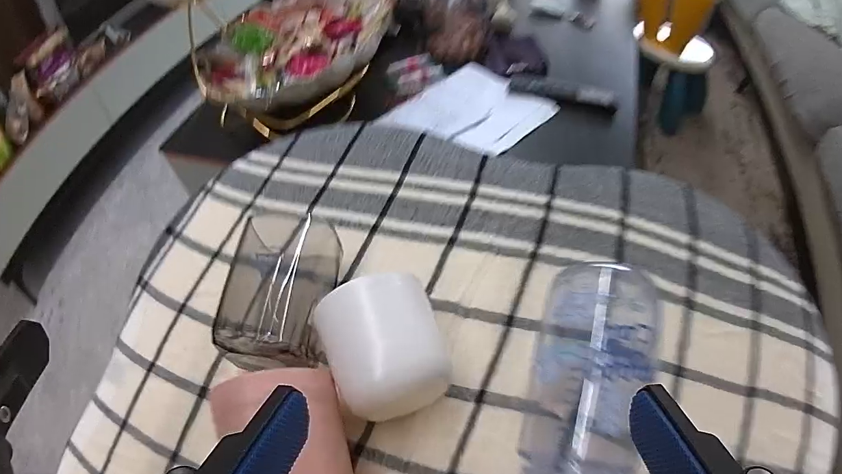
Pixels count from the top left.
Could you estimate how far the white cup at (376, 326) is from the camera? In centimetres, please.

I'd say 21.0 cm.

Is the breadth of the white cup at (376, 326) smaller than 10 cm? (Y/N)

Y

